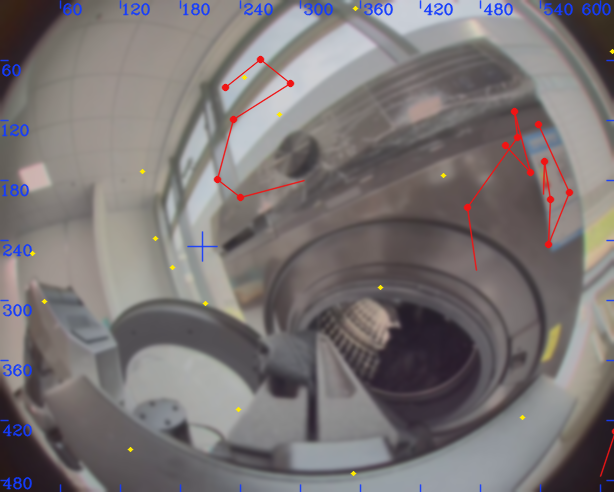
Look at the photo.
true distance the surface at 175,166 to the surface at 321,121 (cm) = 328.4
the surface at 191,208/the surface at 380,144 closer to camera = surface at 380,144
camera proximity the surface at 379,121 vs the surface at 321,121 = surface at 379,121
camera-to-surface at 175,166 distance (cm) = 220.3
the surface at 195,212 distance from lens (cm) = 202.2
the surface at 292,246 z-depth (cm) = 22.7
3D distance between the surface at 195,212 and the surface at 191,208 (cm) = 19.4
